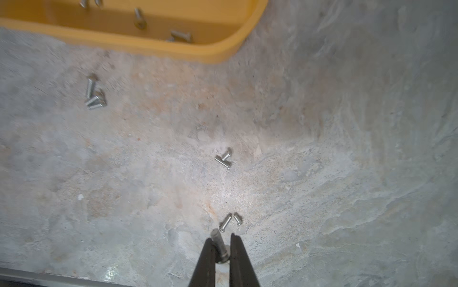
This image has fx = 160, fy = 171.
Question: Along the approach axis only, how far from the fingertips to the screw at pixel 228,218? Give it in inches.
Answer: Counting only the direction the gripper points, the screw at pixel 228,218 is ahead of the jaw tips by 3.6 in.

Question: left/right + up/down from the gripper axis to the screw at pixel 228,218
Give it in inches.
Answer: Aligning the claw with the screw at pixel 228,218 in the gripper's frame takes 0.3 in right and 3.2 in down.

